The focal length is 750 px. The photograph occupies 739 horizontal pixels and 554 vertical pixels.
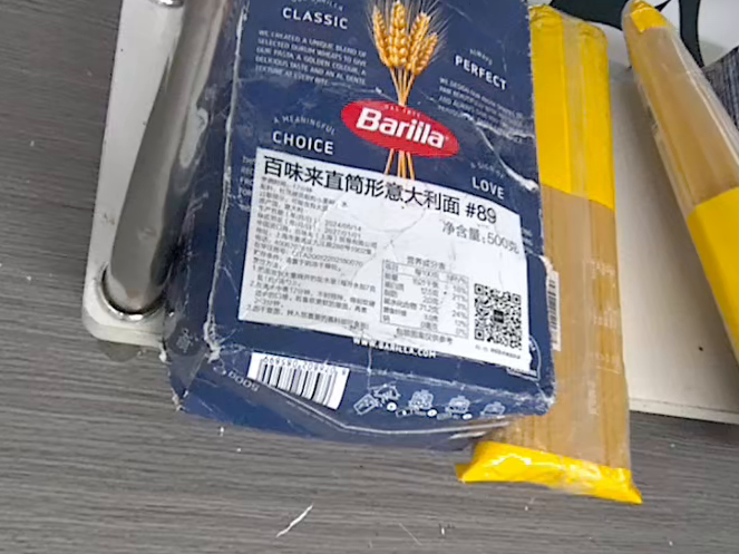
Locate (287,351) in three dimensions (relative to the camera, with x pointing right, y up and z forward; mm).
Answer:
(-30, -25, 260)

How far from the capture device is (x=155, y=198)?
232 mm

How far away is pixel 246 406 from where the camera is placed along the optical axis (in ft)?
0.92

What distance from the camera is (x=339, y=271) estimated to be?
27.9cm

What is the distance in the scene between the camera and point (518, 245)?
31.8cm

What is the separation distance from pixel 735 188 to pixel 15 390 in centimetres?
38.3

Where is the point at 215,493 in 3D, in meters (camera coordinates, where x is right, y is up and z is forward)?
(-0.078, -0.101, 0.362)

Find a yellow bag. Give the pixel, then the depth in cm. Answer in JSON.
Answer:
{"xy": [572, 253], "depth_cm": 38.3}

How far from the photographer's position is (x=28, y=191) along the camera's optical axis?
1.251ft

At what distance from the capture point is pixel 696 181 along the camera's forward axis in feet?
1.43

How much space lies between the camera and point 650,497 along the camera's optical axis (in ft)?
1.55

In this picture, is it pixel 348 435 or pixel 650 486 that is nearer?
pixel 348 435

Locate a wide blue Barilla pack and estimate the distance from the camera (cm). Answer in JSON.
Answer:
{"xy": [378, 172], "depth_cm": 30.0}

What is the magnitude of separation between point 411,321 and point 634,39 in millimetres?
309

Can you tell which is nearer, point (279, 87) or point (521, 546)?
point (279, 87)

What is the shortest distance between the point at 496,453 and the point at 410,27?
0.18m

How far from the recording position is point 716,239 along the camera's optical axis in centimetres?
41.7

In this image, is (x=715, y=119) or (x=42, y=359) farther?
(x=715, y=119)

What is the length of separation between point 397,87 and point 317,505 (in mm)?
199
